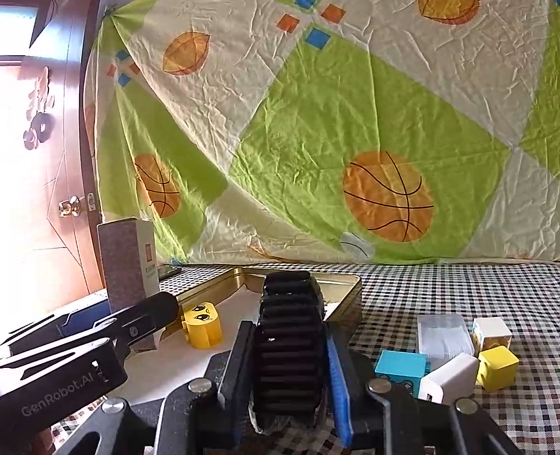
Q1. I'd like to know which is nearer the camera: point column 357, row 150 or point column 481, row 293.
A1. Point column 481, row 293 is closer.

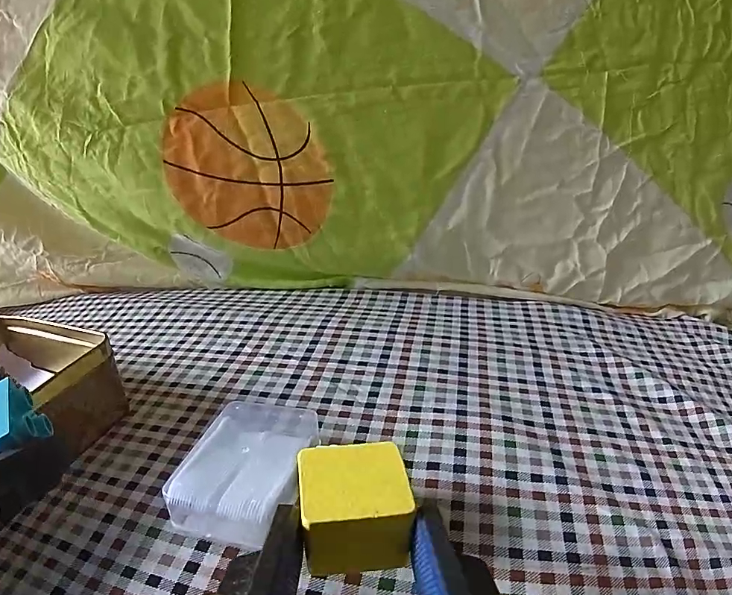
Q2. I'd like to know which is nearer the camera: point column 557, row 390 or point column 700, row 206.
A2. Point column 557, row 390 is closer.

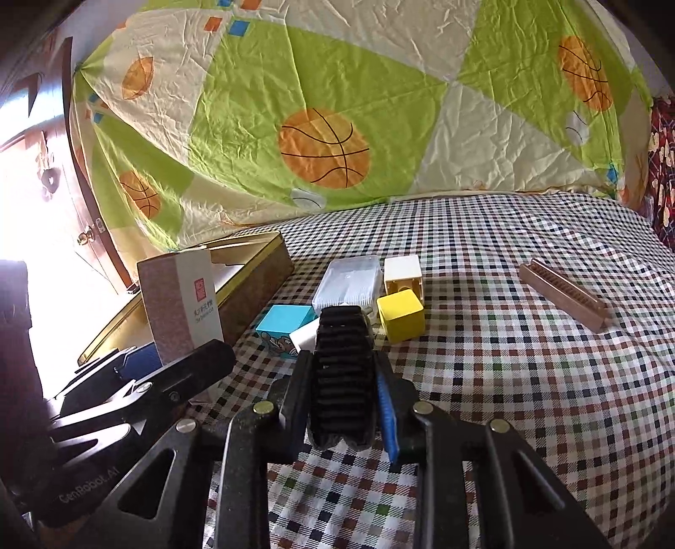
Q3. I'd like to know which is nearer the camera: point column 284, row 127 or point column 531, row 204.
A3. Point column 531, row 204 is closer.

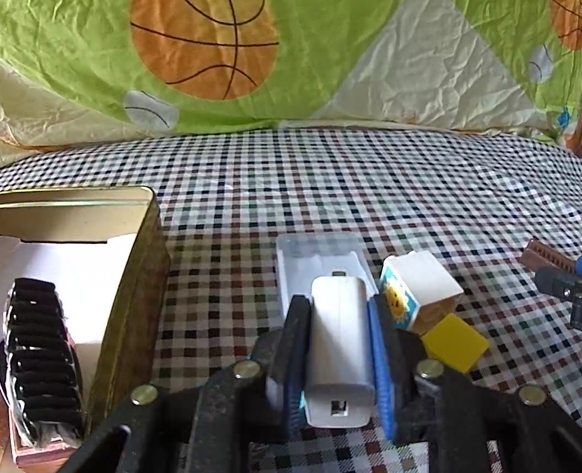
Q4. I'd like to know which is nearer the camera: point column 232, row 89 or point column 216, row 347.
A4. Point column 216, row 347 is closer.

